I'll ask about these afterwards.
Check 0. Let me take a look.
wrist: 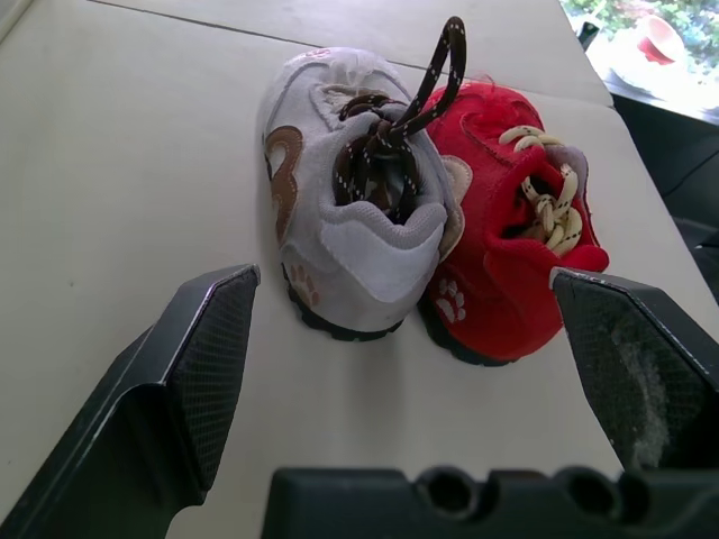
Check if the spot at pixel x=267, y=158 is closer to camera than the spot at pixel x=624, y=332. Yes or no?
No

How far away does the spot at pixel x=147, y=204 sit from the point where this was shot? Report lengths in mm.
Approximately 179 mm.

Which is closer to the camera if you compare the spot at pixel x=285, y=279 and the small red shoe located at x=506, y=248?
It's the small red shoe located at x=506, y=248.

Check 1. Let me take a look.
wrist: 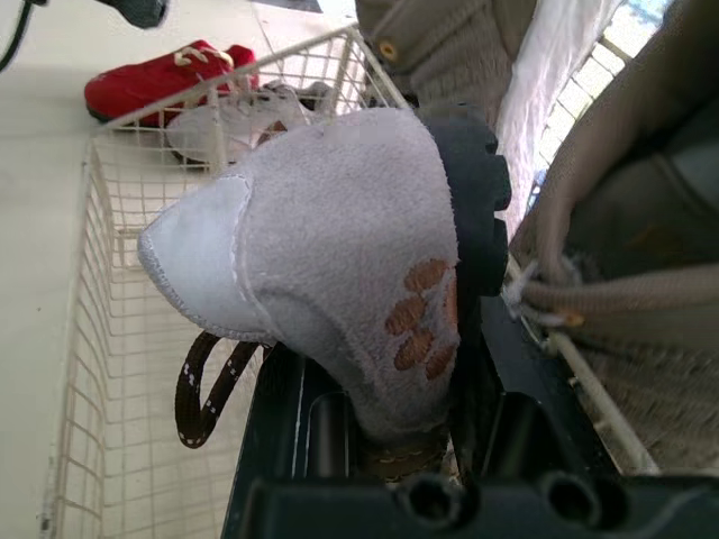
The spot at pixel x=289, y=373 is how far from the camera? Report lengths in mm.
Approximately 62 mm.

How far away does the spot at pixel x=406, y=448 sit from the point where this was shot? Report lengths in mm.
Roughly 68 mm from the viewpoint.

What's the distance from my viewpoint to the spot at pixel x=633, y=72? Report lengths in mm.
It's about 82 mm away.

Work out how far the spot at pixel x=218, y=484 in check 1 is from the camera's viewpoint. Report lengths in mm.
Maybe 237 mm.

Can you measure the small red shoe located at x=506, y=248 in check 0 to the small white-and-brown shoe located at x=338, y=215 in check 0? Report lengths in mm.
It comes to 55 mm.

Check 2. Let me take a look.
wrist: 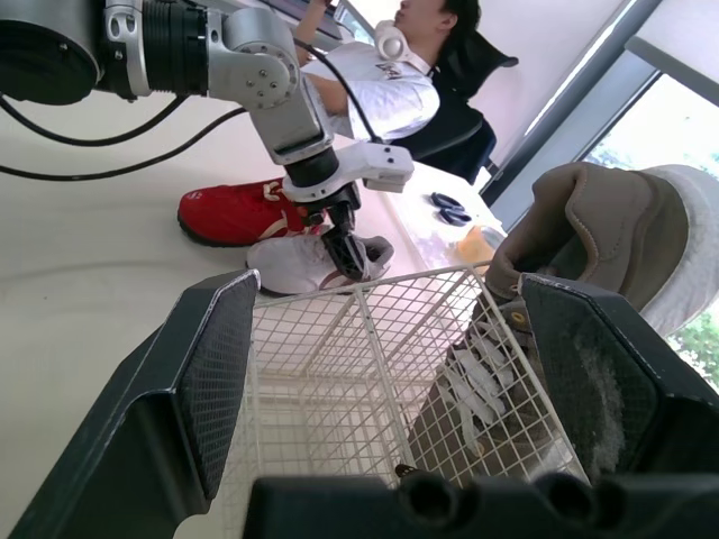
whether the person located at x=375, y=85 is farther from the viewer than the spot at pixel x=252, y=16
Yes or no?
Yes

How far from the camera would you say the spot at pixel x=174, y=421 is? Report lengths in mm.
Close to 61 mm.

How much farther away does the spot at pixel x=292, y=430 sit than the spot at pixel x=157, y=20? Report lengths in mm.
Roughly 74 mm.

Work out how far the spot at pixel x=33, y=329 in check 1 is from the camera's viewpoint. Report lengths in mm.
Close to 271 mm.

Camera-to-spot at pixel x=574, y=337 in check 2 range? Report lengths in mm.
Roughly 78 mm from the viewpoint.

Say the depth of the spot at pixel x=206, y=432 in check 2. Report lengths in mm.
About 68 mm.

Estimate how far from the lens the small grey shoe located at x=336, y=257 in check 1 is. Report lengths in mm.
The camera is 53 mm from the small grey shoe located at x=336, y=257 in check 1.

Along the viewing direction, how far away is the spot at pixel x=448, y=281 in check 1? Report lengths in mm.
Depth: 57 mm.

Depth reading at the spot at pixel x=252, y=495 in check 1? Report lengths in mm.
Around 46 mm.

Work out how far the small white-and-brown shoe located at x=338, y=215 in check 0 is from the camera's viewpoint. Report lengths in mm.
That's 136 mm.

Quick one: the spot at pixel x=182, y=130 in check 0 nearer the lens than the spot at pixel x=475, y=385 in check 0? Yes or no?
No

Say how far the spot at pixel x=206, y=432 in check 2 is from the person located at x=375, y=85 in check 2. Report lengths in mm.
I'd say 994 mm.

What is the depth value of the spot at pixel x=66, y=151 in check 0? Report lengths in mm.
The camera is 184 mm from the spot at pixel x=66, y=151 in check 0.

